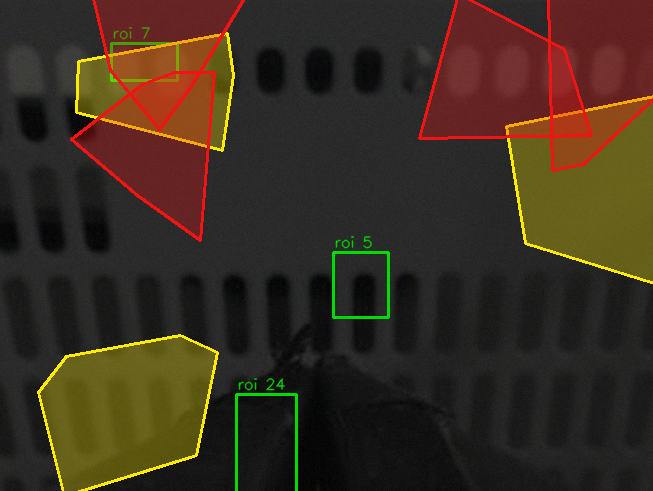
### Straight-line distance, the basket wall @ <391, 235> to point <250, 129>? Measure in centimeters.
6.3 cm

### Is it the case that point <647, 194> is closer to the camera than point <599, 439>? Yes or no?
Yes

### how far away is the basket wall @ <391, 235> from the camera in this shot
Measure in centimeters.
47.0 cm

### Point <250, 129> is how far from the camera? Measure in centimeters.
44.3 cm

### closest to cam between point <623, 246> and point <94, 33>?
Point <94, 33>

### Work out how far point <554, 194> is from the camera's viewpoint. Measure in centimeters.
46.6 cm

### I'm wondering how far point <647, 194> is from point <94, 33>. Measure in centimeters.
19.0 cm

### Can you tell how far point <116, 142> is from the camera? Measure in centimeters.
44.2 cm

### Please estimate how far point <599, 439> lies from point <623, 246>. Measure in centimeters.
10.2 cm

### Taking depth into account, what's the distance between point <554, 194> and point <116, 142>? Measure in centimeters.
14.6 cm

